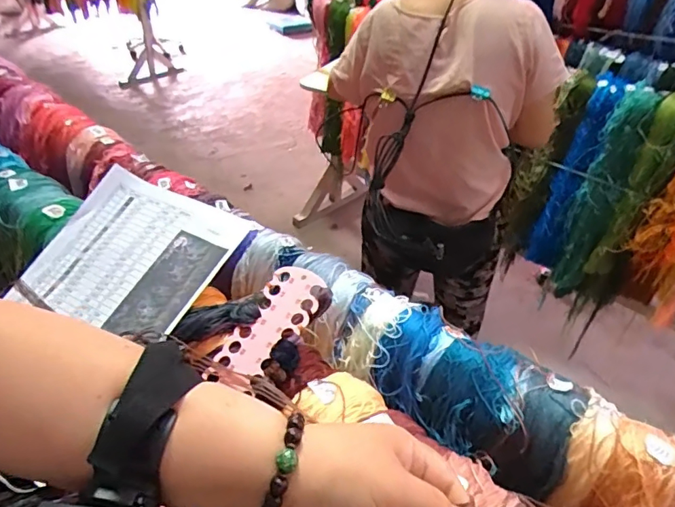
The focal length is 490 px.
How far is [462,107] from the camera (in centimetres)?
93.8

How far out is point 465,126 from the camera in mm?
969

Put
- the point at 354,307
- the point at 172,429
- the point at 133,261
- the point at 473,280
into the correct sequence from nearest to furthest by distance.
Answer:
the point at 172,429, the point at 133,261, the point at 354,307, the point at 473,280

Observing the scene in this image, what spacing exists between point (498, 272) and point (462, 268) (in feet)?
2.912

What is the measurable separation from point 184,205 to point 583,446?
1.582 feet

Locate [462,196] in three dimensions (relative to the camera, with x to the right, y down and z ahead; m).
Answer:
(0.276, -0.126, 1.079)

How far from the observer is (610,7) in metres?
1.491

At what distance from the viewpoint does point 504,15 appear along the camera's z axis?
910 mm

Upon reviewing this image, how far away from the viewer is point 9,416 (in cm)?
25.6

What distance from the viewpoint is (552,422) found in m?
0.471

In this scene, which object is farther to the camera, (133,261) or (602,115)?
(602,115)

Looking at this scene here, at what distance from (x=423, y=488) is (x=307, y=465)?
0.067m

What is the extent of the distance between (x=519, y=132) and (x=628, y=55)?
762 mm

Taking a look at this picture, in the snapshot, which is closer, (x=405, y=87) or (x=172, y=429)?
(x=172, y=429)

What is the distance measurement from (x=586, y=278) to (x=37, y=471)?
5.778 feet

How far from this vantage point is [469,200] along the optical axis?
108.3cm

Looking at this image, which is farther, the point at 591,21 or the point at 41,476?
the point at 591,21

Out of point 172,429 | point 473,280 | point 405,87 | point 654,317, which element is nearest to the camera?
point 172,429

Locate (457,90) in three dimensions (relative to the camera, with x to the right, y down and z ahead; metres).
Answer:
(0.229, -0.311, 0.930)

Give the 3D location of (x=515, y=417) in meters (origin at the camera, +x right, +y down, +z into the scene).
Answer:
(0.176, 0.162, 0.482)

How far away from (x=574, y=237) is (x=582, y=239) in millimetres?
28

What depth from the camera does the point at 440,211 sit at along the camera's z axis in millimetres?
1104

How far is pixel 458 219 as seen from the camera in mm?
1108
